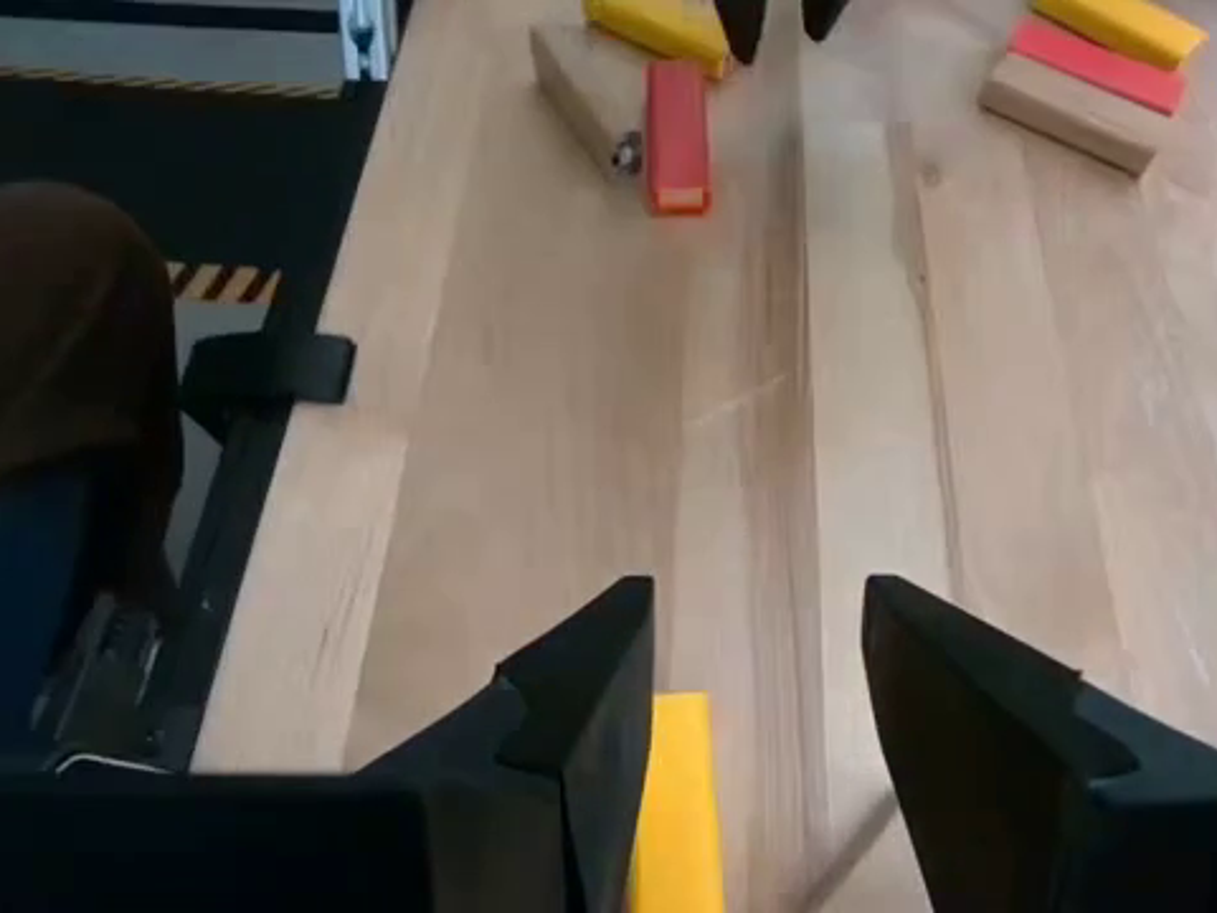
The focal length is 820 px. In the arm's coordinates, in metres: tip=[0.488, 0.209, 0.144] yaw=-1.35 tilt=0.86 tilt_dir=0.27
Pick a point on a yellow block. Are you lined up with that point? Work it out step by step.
Yellow block: at (680, 812)
Spot straight below the gripper: (753, 763)
Gap right in the picture ≈ -0.020 m
Gap up in the picture ≈ -0.015 m
Picture right, in the arm's axes = (cos(yaw), sin(yaw)) = (cos(-1.35), sin(-1.35)) = (0.219, -0.976)
Picture up, in the arm's axes = (-sin(yaw), cos(yaw)) = (0.976, 0.219)
Move = gap right · picture right + gap up · picture up = -0.020 · (0.219, -0.976) + (-0.015) · (0.976, 0.219) = (-0.019, 0.016) m
Target = tip + move = (0.488, 0.209) + (-0.019, 0.016) = (0.469, 0.225) m
Length of the move = √((-0.019)² + 0.016²) = 0.025 m
Lined up (within 0.02 m)? 0.025 ≥ 0.02, so no
